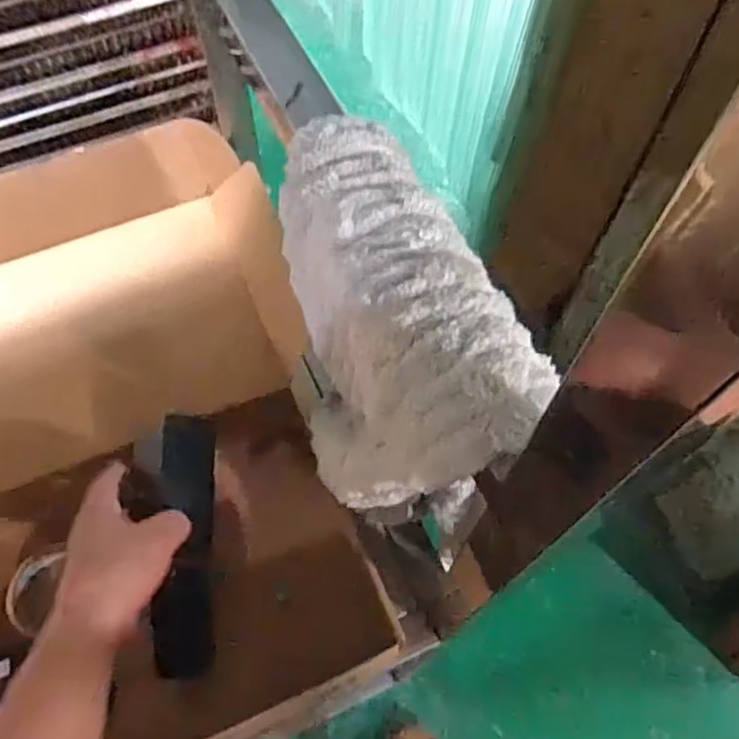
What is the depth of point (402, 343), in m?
0.315
